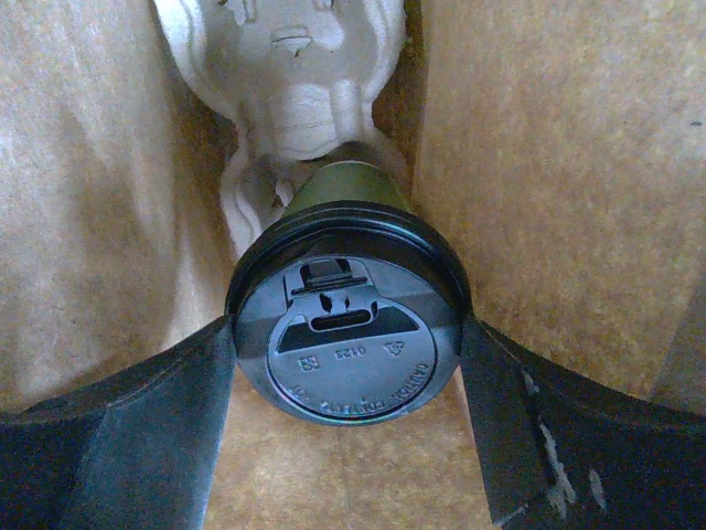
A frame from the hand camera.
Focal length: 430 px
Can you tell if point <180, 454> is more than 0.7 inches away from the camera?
yes
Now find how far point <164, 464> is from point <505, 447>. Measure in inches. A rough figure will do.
~1 inch
